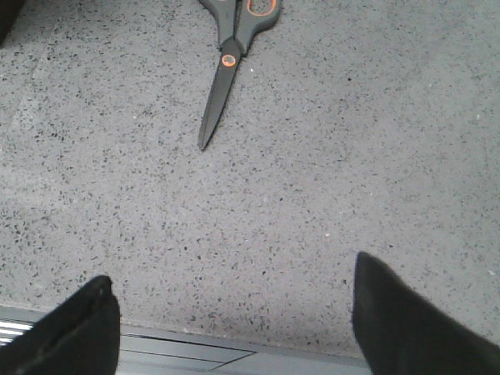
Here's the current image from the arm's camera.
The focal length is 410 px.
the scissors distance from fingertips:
0.272 meters.
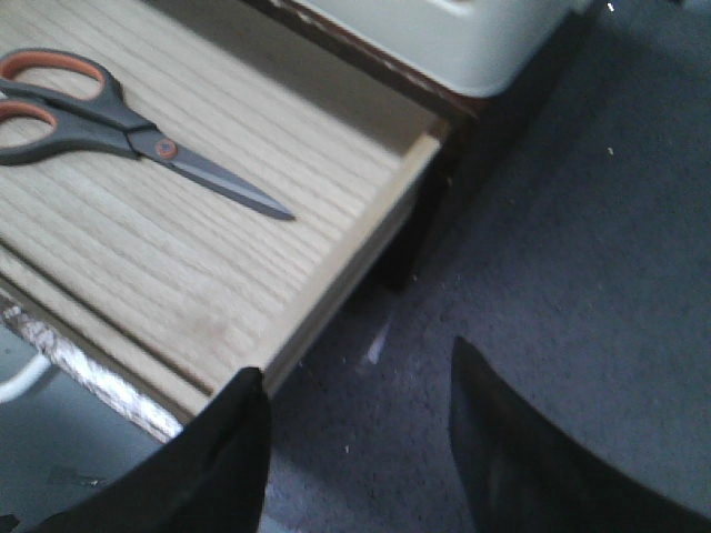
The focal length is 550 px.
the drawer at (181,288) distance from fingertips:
0.169 meters.
